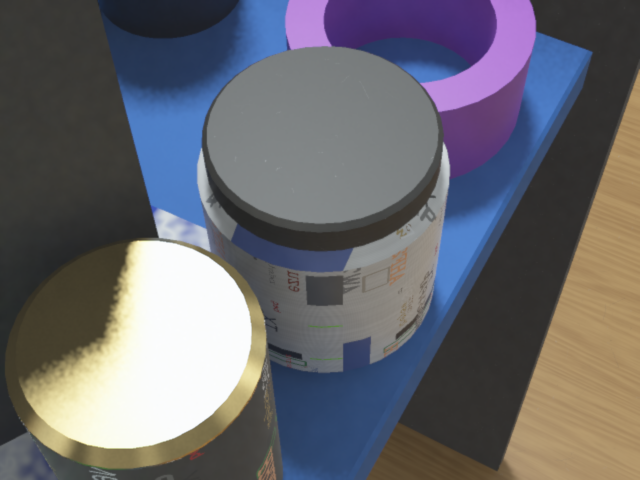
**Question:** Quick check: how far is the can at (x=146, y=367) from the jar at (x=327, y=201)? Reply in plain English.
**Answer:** The distance is about 83 millimetres.

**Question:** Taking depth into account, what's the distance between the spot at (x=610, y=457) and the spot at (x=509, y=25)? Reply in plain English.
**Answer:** I'd say 915 millimetres.

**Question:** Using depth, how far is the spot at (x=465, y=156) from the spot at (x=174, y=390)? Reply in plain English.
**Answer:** 212 millimetres

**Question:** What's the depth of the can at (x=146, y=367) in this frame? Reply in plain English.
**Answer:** Estimated at 278 millimetres.

